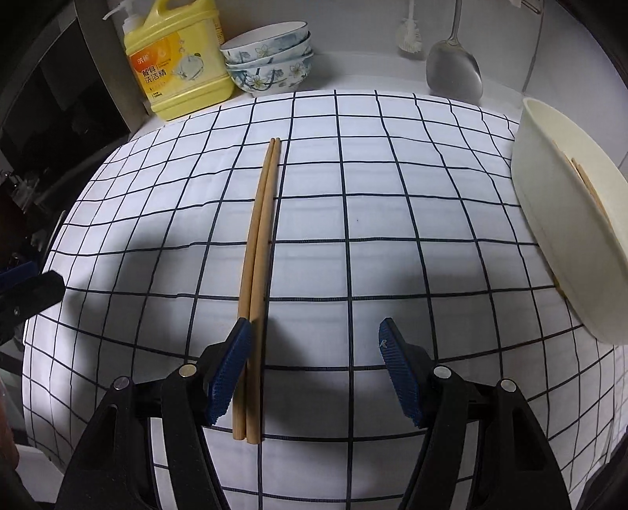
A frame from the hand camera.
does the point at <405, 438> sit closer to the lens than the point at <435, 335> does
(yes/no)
Yes
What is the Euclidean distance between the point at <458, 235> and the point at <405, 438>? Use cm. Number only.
13.3
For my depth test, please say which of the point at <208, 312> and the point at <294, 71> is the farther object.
point at <294, 71>
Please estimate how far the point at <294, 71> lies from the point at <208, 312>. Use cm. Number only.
28.2
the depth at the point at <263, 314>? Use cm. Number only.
13.3
